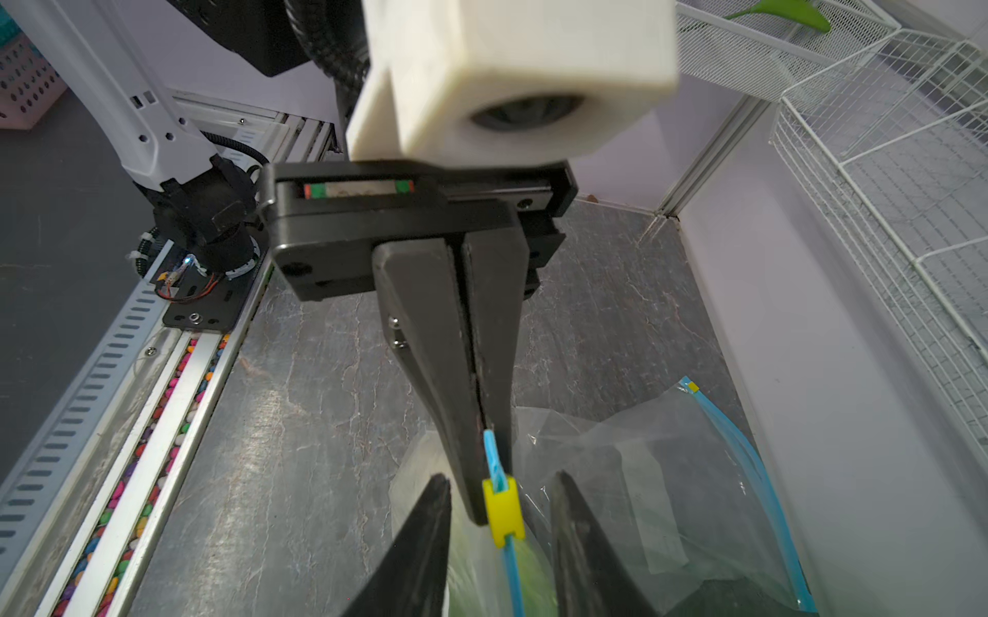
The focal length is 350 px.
[request] In the wrist camera image, what side-to-side and up-down translation aligns the tool tip with the yellow slider at pixel column 503, row 512? (Unit: centimetres)
[reply] 0.1 cm to the right and 0.4 cm down.
